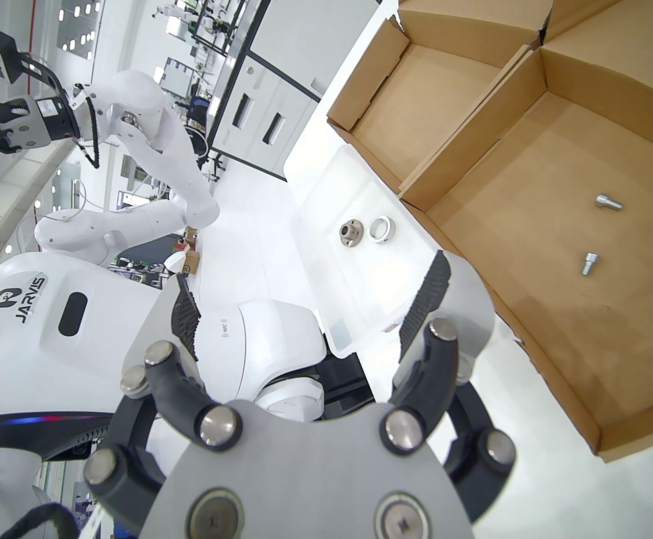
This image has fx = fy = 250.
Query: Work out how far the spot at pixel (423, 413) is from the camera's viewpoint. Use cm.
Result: Roughly 5.9 cm.
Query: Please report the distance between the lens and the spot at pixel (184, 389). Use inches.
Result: Roughly 2.6 in.
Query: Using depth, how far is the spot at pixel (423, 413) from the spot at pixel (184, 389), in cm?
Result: Roughly 6.2 cm.
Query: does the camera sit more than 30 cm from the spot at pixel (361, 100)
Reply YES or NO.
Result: YES.
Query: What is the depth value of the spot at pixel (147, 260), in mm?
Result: Roughly 4079 mm.
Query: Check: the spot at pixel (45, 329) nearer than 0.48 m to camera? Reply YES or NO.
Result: YES.
